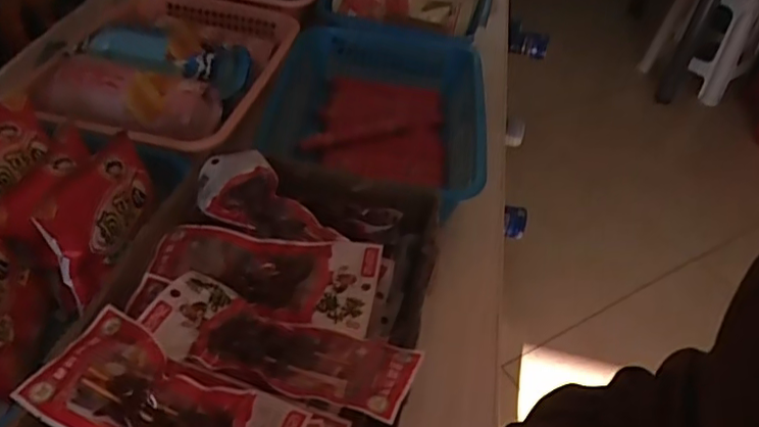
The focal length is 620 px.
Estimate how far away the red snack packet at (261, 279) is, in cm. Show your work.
Opposite edges: (157, 248), (376, 291)
True size: about 18.4 cm
Size in the image = sqrt((376 - 157)^2 + (291 - 248)^2) = 223 px
Depth = focal length * true size / size in the image = 620 * 18.4 / 223 = 51.2 cm
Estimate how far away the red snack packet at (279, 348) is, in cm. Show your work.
Opposite edges: (149, 304), (406, 397)
True size: about 19.7 cm
Size in the image = sqrt((406 - 149)^2 + (397 - 304)^2) = 273 px
Depth = focal length * true size / size in the image = 620 * 19.7 / 273 = 44.7 cm
